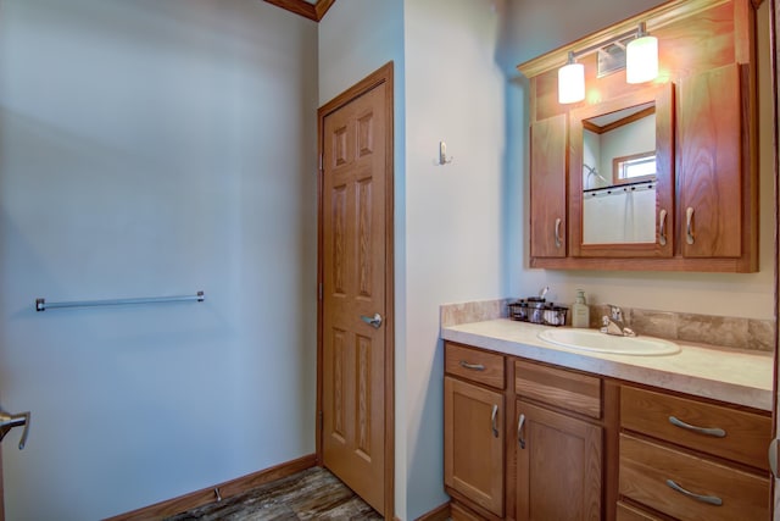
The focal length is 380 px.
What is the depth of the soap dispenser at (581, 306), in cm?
180.1
